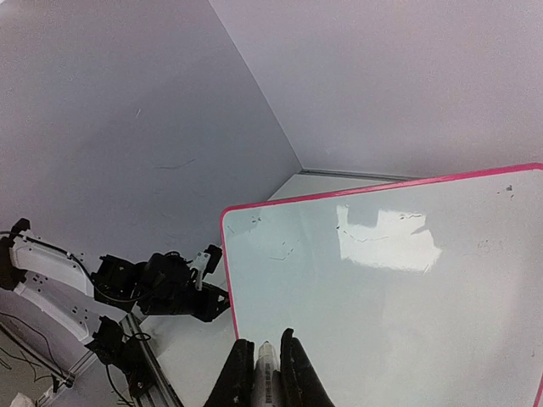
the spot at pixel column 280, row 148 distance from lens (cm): 100.6
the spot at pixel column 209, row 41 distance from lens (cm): 79.2
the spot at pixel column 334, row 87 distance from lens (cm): 69.6
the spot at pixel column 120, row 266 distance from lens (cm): 44.6
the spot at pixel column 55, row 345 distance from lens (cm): 61.3
